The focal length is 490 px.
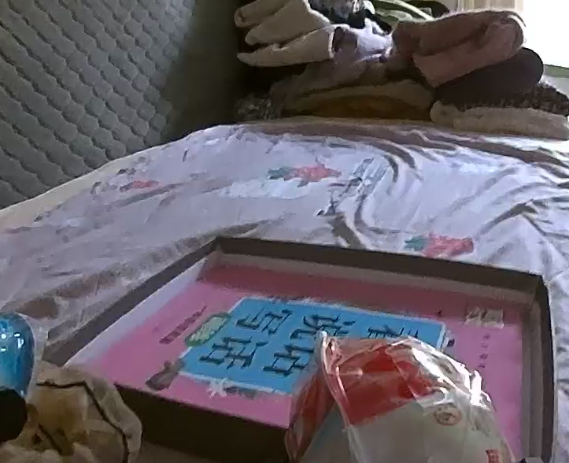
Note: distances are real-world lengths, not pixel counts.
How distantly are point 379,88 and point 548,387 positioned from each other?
123.1cm

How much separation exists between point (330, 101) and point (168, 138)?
0.47 meters

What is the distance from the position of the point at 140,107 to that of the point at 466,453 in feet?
3.99

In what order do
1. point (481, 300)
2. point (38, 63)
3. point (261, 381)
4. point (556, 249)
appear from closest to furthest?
point (261, 381) < point (481, 300) < point (556, 249) < point (38, 63)

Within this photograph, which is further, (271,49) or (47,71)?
(271,49)

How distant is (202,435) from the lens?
0.759 ft

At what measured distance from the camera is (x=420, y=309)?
1.190 feet

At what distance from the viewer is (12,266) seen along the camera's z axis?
0.52 meters

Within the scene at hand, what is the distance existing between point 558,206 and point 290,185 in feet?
1.21

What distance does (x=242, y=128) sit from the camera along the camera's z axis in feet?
3.80

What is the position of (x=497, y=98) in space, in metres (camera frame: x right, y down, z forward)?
(0.537, -0.379, 1.171)

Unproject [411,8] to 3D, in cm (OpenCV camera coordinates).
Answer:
(47.0, -98.3, 188.2)

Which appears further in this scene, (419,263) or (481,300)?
(419,263)

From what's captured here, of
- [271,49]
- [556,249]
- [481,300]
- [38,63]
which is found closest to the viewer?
[481,300]

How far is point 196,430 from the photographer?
231 millimetres

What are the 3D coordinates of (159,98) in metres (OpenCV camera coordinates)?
(-0.341, -0.358, 1.229)

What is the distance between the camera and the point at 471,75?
1170 mm

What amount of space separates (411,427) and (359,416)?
0.01m

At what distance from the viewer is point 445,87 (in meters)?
1.21

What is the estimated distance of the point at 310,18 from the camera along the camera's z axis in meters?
1.35

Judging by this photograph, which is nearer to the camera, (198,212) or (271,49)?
(198,212)

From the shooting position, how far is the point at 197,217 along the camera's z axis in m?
0.60

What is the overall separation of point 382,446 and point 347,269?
338 millimetres
